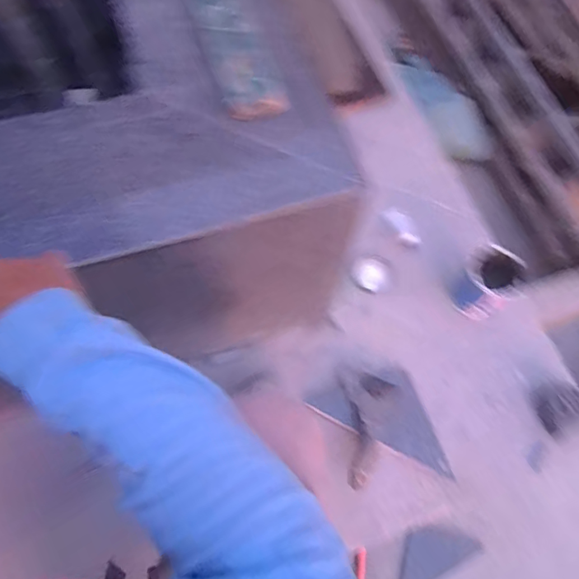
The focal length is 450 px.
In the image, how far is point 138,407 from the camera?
276mm

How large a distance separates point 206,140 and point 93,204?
147mm

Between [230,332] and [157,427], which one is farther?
[230,332]

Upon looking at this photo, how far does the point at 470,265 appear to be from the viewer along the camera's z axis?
85.7cm

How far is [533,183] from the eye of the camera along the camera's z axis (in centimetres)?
199.6

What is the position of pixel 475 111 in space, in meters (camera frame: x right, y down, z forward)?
(0.867, -0.831, 2.087)

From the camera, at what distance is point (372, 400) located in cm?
84.4

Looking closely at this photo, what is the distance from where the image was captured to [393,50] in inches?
93.04

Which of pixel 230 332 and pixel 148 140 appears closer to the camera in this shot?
pixel 148 140

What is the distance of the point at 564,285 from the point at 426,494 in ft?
4.088

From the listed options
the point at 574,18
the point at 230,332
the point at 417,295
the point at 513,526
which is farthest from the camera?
the point at 574,18

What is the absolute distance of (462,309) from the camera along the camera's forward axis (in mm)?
889

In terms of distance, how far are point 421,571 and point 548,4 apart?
213.3 cm

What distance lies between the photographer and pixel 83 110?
0.546 metres

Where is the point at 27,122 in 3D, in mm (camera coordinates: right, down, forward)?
(-315, -201, 537)

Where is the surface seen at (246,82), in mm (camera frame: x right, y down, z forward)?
(-51, -248, 536)

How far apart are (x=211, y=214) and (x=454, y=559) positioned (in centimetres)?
127.9

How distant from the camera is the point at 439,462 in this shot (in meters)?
0.783

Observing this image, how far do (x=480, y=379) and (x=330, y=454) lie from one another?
0.320 meters

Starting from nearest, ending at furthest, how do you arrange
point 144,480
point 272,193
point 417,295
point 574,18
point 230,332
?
point 144,480 < point 272,193 < point 230,332 < point 417,295 < point 574,18

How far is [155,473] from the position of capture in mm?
269

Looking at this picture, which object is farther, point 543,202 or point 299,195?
point 543,202

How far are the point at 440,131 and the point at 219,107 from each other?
70.19 inches
